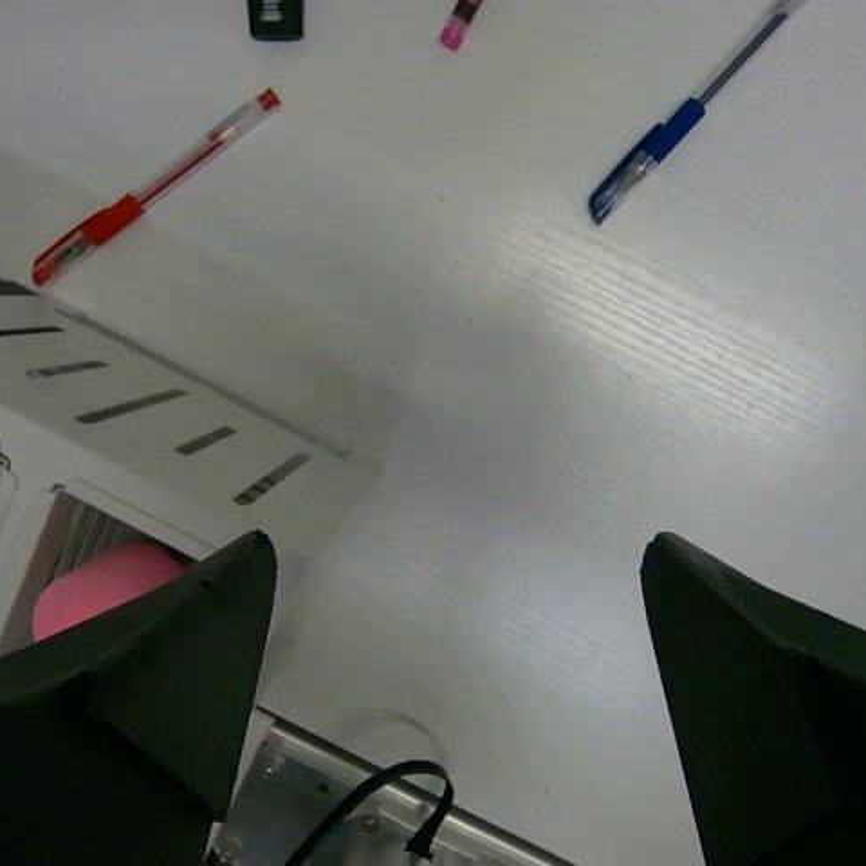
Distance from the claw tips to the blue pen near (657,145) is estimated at 23.7 cm.
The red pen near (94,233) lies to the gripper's left.
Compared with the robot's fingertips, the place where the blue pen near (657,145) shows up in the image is higher.
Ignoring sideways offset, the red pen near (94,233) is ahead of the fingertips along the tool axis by 21.6 cm.
